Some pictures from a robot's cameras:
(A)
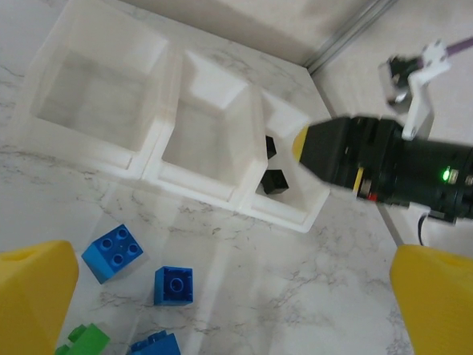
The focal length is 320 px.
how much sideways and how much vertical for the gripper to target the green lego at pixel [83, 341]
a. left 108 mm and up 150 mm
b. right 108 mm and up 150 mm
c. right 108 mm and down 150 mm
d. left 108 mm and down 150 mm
d
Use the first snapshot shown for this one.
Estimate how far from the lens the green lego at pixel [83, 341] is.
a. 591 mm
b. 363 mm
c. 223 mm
c
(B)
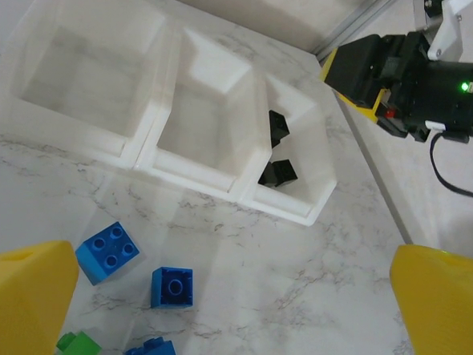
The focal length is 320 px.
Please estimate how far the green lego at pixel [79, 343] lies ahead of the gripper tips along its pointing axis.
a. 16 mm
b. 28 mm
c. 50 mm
c
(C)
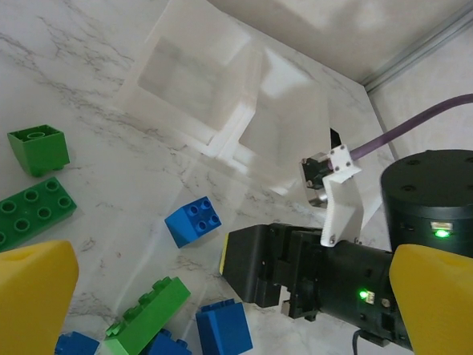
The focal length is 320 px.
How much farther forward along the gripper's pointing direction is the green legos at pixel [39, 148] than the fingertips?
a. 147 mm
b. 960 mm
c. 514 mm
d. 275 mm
a
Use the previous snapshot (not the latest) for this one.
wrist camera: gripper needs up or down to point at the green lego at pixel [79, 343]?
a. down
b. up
a
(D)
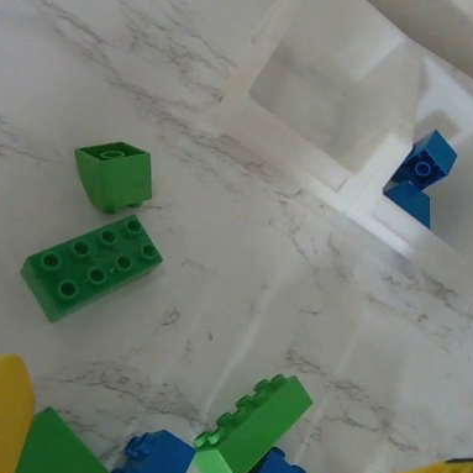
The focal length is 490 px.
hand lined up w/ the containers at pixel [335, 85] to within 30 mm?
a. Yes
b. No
b
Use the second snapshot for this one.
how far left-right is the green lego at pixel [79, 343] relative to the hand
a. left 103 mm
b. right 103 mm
a
